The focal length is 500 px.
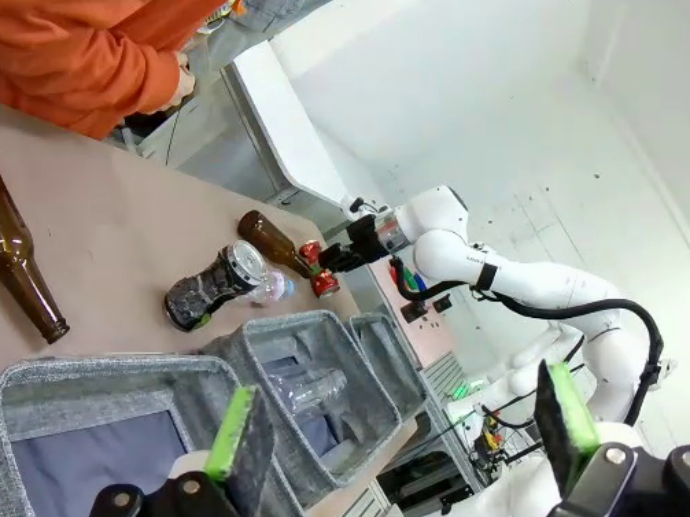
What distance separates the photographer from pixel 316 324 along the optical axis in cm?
79.3

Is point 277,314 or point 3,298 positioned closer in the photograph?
point 3,298

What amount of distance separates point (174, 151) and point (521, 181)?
2642 millimetres

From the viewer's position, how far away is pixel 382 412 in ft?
2.503

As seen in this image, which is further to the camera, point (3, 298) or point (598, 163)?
point (598, 163)

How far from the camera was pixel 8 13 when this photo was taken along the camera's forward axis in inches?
14.43

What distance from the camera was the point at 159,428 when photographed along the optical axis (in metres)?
0.461

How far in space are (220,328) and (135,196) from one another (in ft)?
0.711

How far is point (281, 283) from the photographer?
79.2 cm

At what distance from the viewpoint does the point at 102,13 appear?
0.422m

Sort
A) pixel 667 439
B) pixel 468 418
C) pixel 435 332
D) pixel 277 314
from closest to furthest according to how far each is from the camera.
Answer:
1. pixel 277 314
2. pixel 468 418
3. pixel 435 332
4. pixel 667 439

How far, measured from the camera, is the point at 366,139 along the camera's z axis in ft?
10.152

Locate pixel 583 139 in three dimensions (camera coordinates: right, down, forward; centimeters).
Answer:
(190.5, -96.1, 360.3)

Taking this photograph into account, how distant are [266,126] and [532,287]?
0.931 metres

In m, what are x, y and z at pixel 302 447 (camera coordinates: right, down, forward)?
(-0.047, 0.202, 0.506)

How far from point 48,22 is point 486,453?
2.169m

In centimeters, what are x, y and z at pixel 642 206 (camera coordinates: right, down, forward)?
(233.5, -41.0, 342.4)

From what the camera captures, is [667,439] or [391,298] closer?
[391,298]

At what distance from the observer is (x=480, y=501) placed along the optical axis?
905 millimetres

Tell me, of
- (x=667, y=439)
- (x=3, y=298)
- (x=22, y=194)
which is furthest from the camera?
(x=667, y=439)

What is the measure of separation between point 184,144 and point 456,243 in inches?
65.53

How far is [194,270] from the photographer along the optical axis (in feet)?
2.255

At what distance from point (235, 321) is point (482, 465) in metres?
1.645
